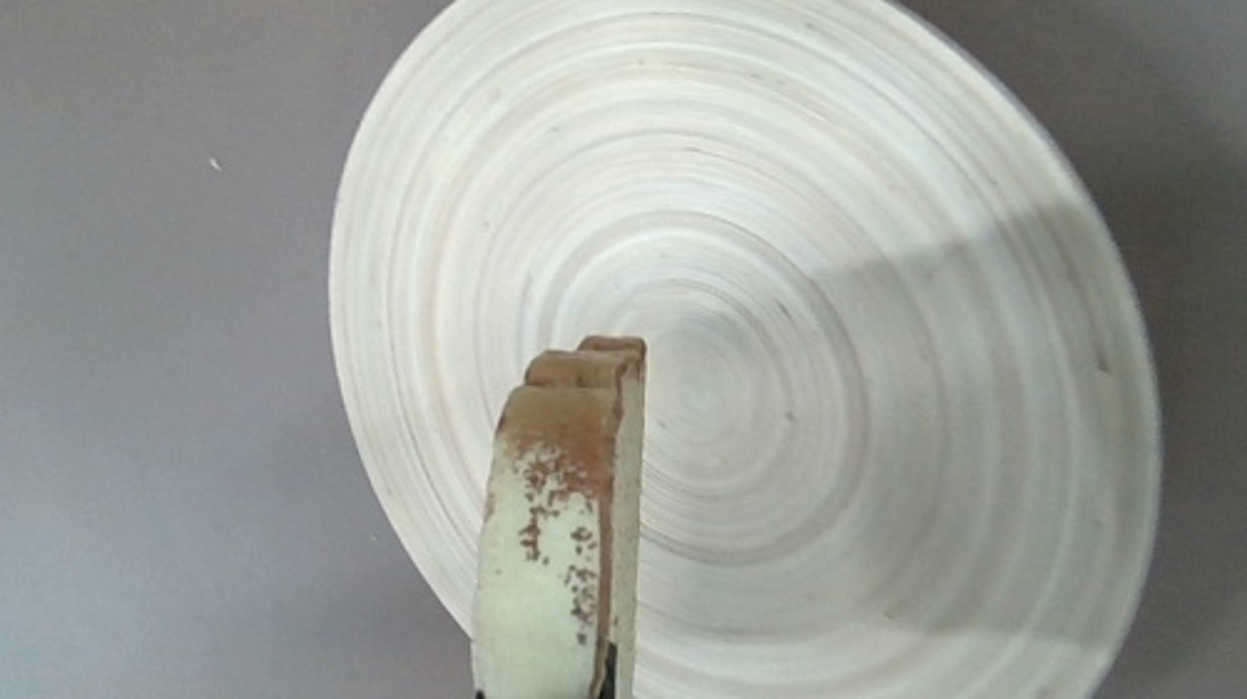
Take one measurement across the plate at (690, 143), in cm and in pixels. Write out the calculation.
Actual size ≈ 28.5 cm
Edges: (365, 117), (1136, 602)
Size in the image = √((1136 − 365)² + (602 − 117)²) = 911 px
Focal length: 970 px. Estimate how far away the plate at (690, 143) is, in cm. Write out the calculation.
Depth = focal length × actual size ÷ size in the image = 970 × 28.5 ÷ 911 = 30.3 cm
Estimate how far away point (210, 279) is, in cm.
51.5
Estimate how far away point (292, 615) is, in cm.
57.6
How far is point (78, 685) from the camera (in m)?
0.82
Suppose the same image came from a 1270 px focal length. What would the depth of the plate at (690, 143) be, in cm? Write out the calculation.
Depth = focal length × actual size ÷ size in the image = 1270 × 28.5 ÷ 911 = 39.7 cm
